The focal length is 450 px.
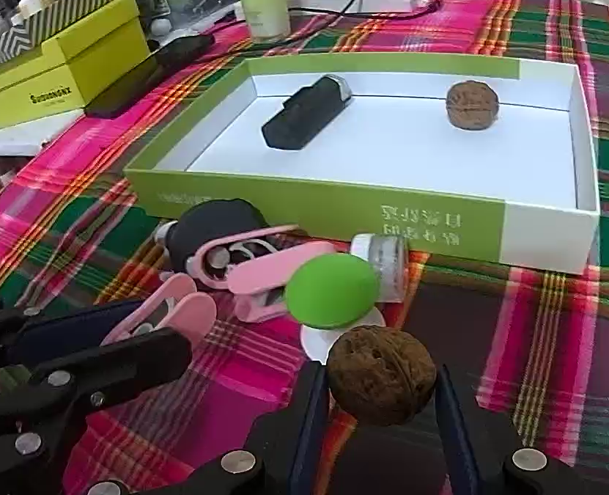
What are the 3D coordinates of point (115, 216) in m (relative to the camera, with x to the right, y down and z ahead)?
(-0.126, -0.021, 0.281)

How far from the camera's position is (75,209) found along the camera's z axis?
1.000 feet

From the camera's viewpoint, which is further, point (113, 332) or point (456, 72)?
point (456, 72)

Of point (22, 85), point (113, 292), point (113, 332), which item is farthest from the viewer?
point (22, 85)

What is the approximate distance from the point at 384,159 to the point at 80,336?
182mm

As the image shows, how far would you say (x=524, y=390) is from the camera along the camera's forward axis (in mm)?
139

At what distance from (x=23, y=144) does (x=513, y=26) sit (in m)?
0.574

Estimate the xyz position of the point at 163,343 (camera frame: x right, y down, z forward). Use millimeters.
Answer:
(-45, 30, 137)

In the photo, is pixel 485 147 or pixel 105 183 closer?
pixel 485 147

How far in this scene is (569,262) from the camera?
0.161 m

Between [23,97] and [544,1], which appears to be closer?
[544,1]

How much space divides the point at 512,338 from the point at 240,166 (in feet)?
0.628

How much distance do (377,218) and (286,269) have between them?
0.045m

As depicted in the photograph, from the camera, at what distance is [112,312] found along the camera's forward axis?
153mm

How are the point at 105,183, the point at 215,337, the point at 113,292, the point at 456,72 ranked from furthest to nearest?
the point at 105,183 > the point at 456,72 > the point at 113,292 > the point at 215,337

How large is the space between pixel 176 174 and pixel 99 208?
10.6 centimetres

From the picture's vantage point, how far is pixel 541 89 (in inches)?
9.64

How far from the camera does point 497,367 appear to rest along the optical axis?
0.485ft

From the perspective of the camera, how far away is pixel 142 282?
0.751ft

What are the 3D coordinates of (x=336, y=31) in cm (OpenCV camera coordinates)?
(2.6, -22.6, 43.6)

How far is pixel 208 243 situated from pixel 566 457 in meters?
0.160

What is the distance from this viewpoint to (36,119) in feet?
1.720

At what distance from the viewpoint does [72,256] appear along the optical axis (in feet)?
0.867
